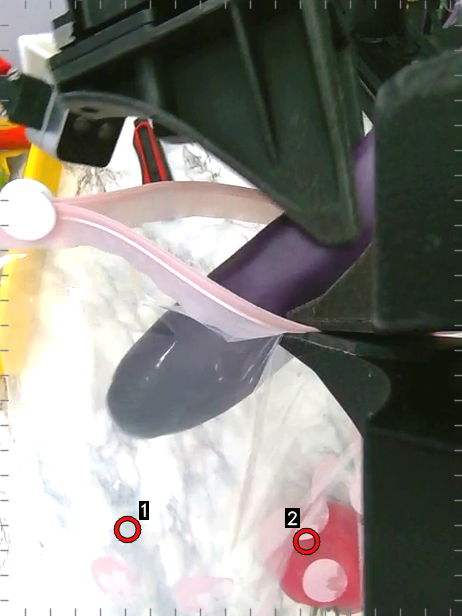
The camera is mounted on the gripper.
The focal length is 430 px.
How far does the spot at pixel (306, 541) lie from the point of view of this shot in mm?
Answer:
The spot at pixel (306, 541) has a depth from the camera of 331 millimetres.
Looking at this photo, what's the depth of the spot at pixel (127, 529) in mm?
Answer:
The camera's distance to the spot at pixel (127, 529) comes out to 382 millimetres.
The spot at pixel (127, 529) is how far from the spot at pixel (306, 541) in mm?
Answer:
Between the spot at pixel (306, 541) and the spot at pixel (127, 529), the distance is 162 millimetres.
